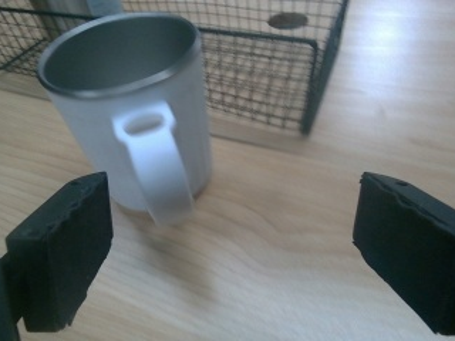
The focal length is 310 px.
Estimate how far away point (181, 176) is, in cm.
13.3
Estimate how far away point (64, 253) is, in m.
0.067
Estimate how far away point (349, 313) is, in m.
0.160
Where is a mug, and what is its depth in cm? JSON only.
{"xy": [121, 73], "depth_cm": 21.4}
